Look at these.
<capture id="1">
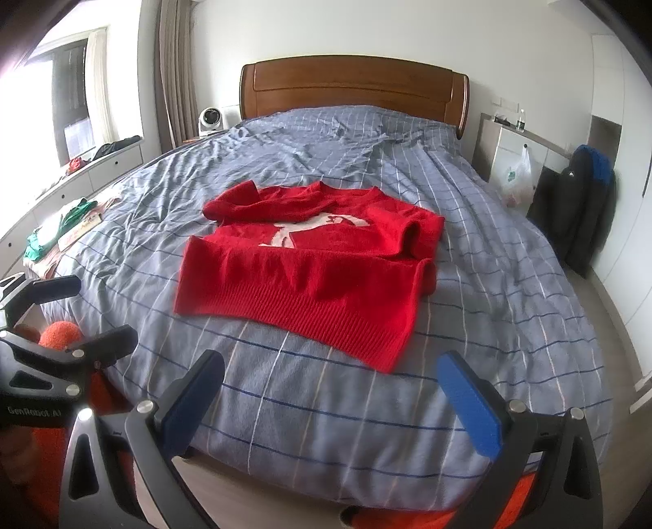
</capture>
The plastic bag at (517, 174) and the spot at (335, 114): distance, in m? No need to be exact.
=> About 1.23 m
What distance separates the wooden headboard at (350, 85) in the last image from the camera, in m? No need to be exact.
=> About 1.40 m
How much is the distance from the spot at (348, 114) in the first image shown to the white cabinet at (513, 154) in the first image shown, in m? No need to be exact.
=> About 1.11 m
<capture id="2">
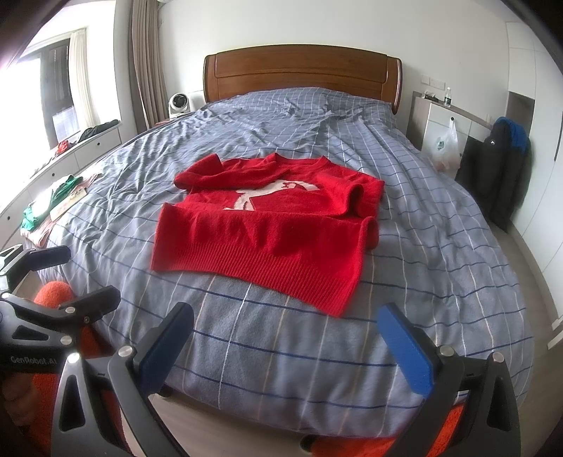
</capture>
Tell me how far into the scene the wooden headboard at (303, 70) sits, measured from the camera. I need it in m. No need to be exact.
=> About 1.38 m
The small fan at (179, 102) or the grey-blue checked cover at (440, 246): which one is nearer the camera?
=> The grey-blue checked cover
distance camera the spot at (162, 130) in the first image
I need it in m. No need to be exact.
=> About 1.71 m
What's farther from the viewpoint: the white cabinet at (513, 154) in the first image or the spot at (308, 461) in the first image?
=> The white cabinet at (513, 154) in the first image
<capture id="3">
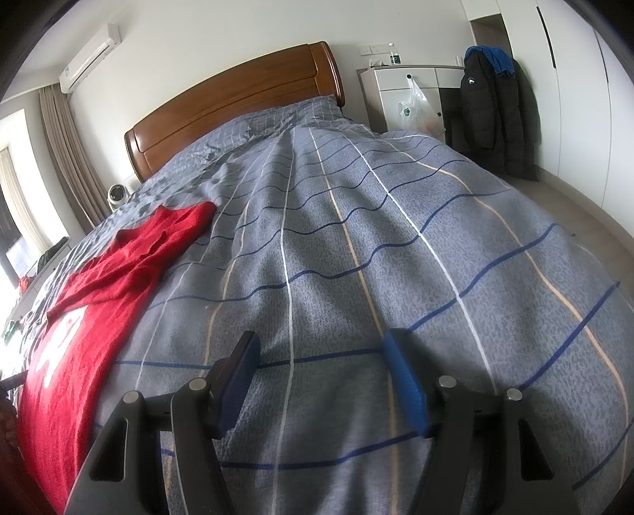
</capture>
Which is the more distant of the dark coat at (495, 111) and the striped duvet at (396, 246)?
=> The dark coat
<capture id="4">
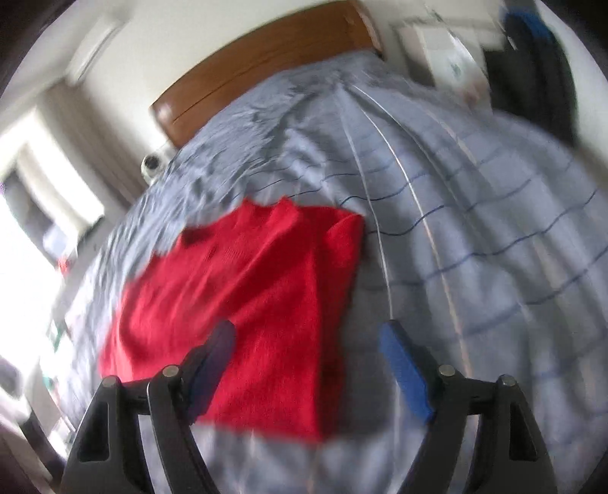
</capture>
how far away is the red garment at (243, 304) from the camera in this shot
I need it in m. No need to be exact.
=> About 0.18 m
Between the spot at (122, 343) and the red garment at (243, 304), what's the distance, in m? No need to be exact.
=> About 0.20 m
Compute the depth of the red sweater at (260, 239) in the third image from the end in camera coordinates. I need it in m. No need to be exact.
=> About 0.29 m
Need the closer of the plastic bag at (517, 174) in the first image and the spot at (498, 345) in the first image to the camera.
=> The spot at (498, 345) in the first image
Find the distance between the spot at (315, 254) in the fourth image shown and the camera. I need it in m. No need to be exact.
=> About 0.19 m
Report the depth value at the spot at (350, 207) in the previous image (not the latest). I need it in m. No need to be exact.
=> About 0.18 m
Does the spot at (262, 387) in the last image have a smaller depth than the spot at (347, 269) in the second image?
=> Yes
